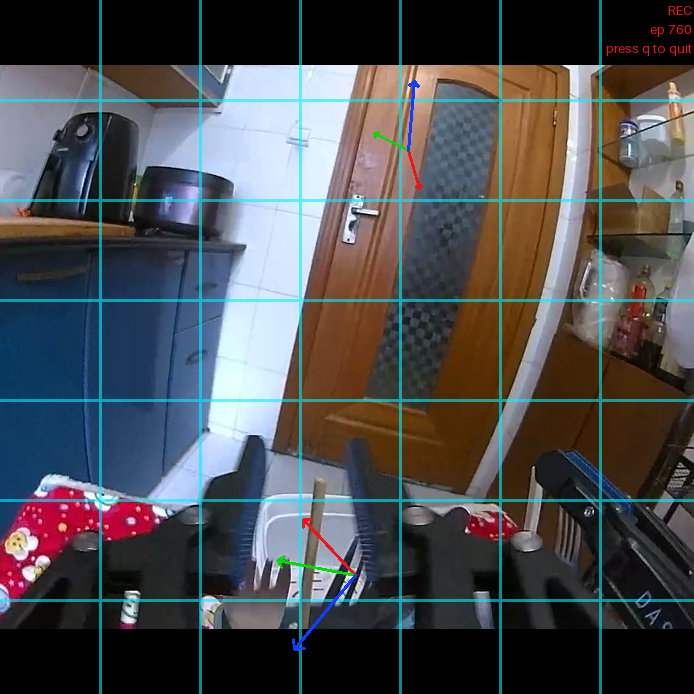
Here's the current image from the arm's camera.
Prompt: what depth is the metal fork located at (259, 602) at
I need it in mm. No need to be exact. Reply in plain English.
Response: I'd estimate 112 mm.

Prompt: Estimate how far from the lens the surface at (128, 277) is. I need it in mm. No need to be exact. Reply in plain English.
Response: Somewhere near 626 mm.

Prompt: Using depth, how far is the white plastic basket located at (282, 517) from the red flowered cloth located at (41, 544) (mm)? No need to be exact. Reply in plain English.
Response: About 221 mm.

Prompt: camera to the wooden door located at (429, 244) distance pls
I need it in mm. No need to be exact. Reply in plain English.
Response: That's 1238 mm.

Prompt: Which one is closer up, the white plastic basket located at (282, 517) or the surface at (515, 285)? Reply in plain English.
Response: The white plastic basket located at (282, 517) is closer.

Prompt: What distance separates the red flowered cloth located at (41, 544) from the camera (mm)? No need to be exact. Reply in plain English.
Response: 192 mm or so.

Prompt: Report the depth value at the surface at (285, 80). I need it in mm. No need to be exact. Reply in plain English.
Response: 1088 mm.

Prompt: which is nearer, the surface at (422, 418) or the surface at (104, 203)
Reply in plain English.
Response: Closer: the surface at (104, 203)

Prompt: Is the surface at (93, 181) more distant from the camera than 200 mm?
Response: Yes

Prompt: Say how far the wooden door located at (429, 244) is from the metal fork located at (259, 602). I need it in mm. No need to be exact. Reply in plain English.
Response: Just about 1261 mm.

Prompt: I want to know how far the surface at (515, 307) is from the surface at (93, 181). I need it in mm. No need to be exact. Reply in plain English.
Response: Approximately 1382 mm.

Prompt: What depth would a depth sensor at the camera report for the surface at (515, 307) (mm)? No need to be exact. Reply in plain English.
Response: It's 1269 mm away.

